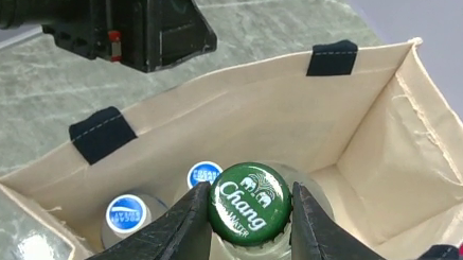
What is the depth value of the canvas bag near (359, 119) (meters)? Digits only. 0.437
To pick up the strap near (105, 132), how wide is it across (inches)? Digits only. 1.4
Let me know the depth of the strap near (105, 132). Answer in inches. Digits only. 11.3
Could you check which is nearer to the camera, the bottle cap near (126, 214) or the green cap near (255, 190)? green cap
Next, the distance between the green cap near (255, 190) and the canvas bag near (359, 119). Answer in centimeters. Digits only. 32.3
